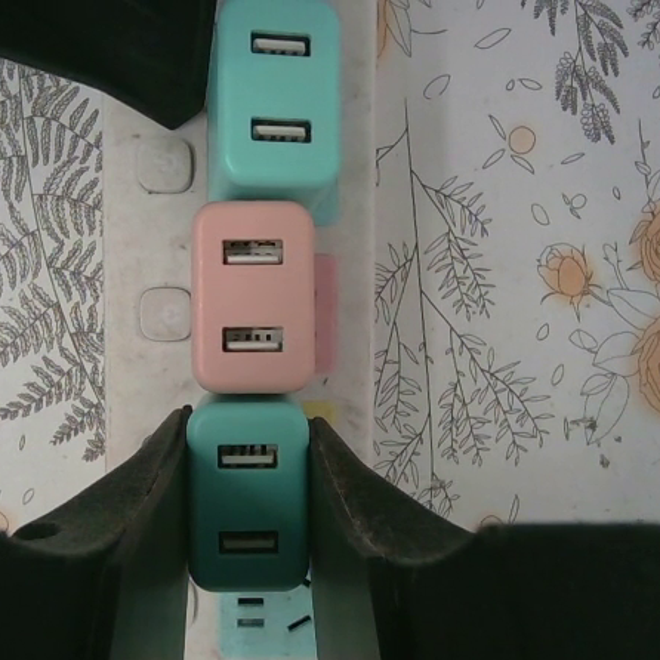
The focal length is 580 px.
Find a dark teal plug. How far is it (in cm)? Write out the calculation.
Location: (247, 503)
Edges: (247, 397), (247, 589)
Apparent span = 589 − 397 = 192 px
Physical span ≈ 4.0 cm
Depth = focal length × physical span / apparent span = 580 × 4.0 / 192 = 12.1 cm
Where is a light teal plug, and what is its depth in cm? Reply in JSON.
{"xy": [274, 89], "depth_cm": 11.7}
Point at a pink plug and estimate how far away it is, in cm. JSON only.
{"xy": [253, 296], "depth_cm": 11.9}
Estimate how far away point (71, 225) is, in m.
0.19
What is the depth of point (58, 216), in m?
0.19
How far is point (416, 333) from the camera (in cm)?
19.7
